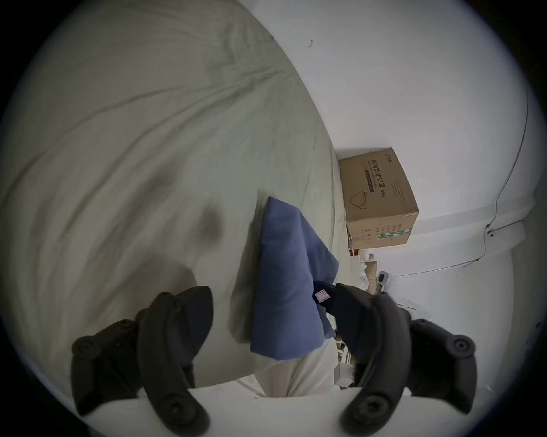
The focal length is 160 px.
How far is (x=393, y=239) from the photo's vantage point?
1057mm

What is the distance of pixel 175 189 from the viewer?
0.353 feet

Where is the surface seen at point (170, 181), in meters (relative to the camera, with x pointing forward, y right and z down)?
(0.104, -0.077, -0.029)

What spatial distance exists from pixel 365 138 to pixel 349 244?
809 millimetres

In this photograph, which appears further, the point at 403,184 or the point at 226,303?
the point at 403,184

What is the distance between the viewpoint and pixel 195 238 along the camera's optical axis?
0.12m

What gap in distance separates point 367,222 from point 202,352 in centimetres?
106.0

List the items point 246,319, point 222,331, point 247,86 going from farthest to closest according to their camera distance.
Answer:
point 247,86
point 246,319
point 222,331

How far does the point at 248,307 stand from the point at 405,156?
1577 millimetres

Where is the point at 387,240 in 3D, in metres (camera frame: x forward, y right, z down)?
(1.083, 0.911, 0.167)

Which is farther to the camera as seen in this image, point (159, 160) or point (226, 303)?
point (226, 303)

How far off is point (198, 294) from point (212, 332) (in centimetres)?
5.4

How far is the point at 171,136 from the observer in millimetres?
104

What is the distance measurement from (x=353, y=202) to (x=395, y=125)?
2.271ft

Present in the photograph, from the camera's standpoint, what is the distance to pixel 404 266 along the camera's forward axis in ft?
7.33

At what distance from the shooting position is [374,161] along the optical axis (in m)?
1.06

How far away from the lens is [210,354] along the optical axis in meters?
0.10

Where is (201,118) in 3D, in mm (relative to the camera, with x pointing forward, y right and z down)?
(132, -72, -101)

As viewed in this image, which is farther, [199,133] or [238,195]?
[238,195]

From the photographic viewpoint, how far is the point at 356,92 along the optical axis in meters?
0.72

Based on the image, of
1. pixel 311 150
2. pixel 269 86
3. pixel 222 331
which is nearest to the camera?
pixel 222 331

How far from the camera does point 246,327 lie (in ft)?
0.47

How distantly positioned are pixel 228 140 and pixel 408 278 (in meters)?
3.68
